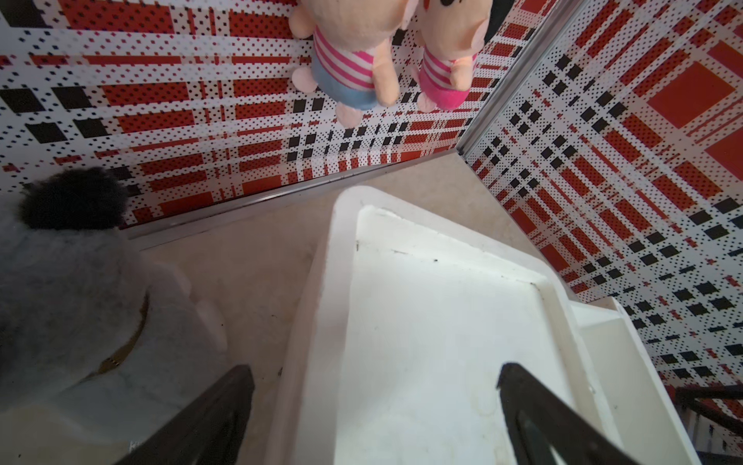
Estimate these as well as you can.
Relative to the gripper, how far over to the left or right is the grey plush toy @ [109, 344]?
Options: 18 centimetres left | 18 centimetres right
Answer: 18 centimetres left
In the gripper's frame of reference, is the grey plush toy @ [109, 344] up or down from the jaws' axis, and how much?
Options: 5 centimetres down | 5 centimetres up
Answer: 5 centimetres down
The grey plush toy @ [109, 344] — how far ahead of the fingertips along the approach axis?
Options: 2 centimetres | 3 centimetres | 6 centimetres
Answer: 6 centimetres
